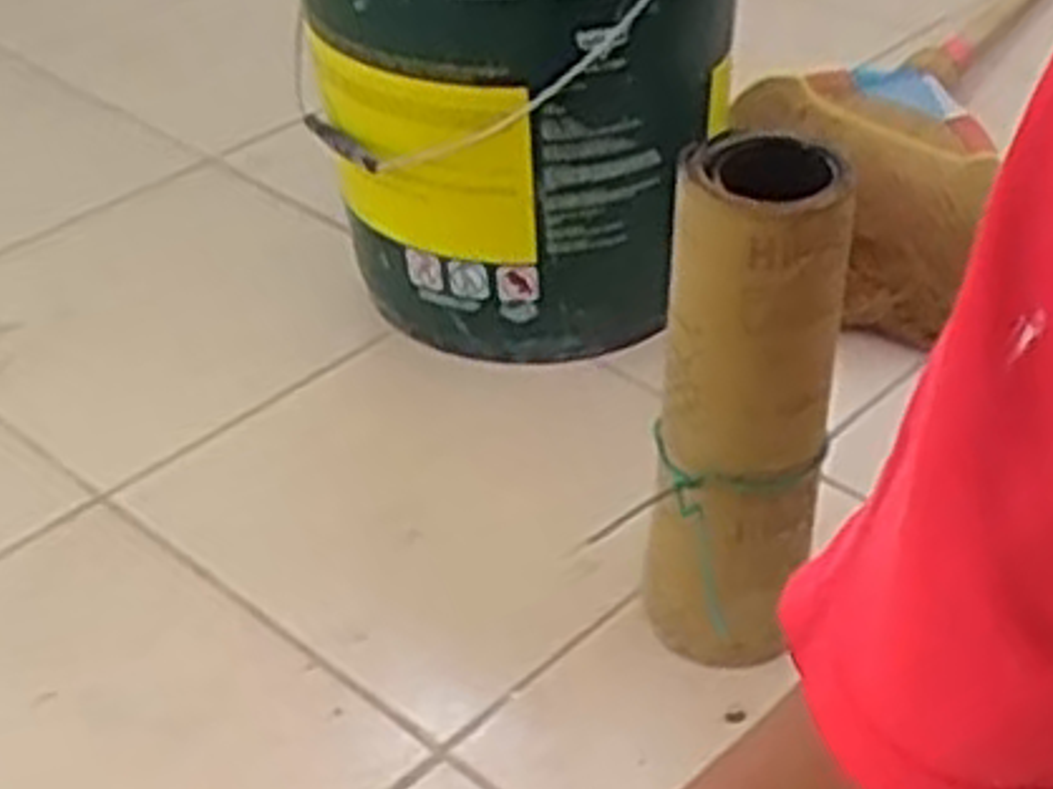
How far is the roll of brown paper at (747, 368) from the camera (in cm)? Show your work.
Edge pixels: (771, 132), (722, 669)
True span ≈ 26.5 cm
Span in pixels = √((771 − 722)² + (669 − 132)²) = 539 px
Focal length ≈ 1480 px
Depth = focal length × true span ÷ span in pixels = 1480 × 26.5 ÷ 539 = 72.8 cm
